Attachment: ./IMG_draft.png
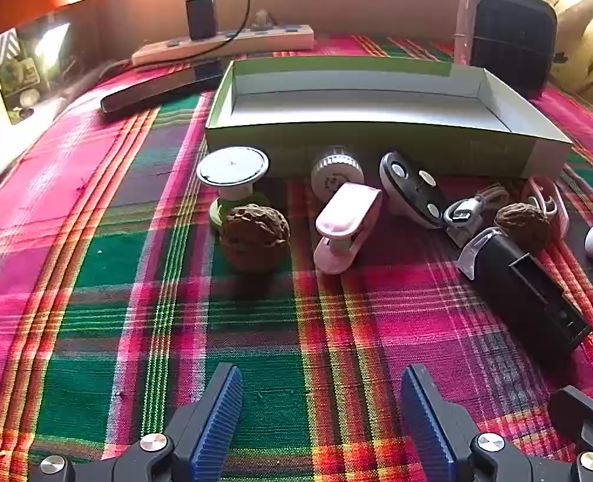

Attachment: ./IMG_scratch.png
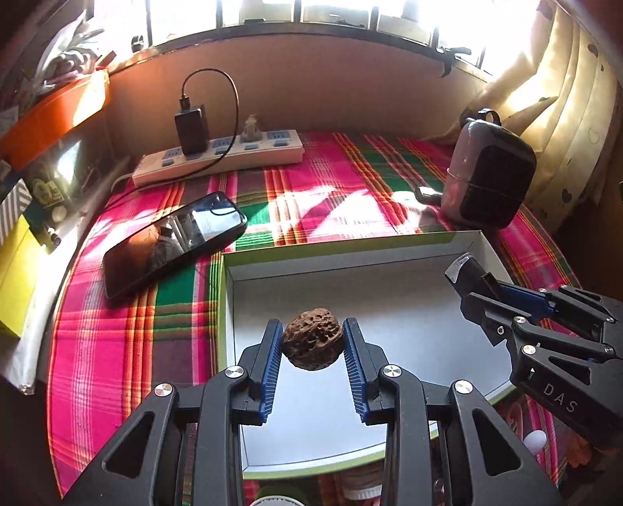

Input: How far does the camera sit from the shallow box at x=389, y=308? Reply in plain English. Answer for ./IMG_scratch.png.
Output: The shallow box at x=389, y=308 sits about 0.181 m away.
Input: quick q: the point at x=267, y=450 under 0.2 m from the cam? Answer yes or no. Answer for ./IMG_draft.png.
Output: yes
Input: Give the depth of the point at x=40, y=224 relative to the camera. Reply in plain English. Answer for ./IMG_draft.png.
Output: Around 0.197 m.
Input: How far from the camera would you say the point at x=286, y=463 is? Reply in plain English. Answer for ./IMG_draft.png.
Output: Looks like 0.100 m.
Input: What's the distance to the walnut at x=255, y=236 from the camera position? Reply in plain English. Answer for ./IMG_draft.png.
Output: I'd say 0.146 m.
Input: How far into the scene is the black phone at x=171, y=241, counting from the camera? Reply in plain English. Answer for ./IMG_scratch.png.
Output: Looks like 0.201 m.
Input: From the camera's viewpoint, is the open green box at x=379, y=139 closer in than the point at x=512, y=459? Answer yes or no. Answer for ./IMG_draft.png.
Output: no
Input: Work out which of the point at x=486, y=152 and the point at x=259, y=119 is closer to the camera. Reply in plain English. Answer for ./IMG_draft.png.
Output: That would be the point at x=486, y=152.
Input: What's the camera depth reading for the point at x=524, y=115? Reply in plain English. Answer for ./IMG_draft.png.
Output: Maybe 0.241 m.
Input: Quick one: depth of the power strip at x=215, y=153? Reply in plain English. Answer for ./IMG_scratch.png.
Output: About 0.282 m.
